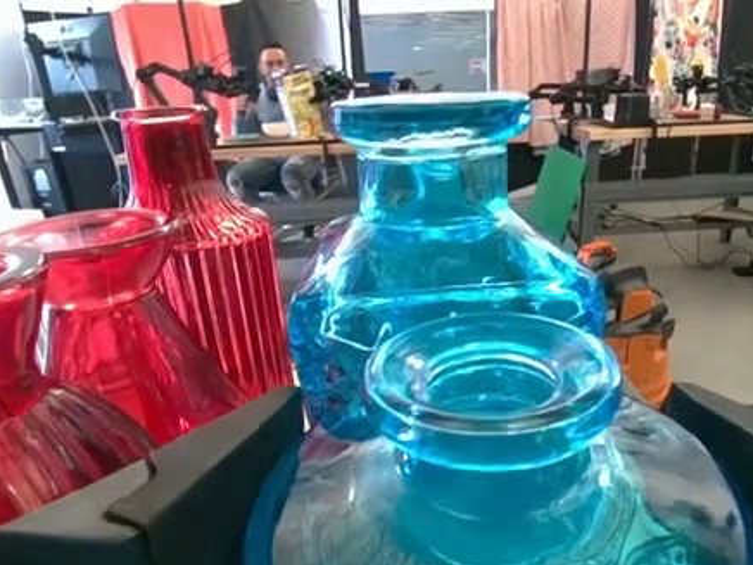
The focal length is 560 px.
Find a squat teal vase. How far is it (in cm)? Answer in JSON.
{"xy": [531, 507], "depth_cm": 7.1}
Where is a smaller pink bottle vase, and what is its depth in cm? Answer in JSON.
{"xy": [116, 348], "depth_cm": 13.5}
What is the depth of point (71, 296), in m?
0.127
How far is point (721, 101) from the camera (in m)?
3.394
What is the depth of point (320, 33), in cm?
453.0
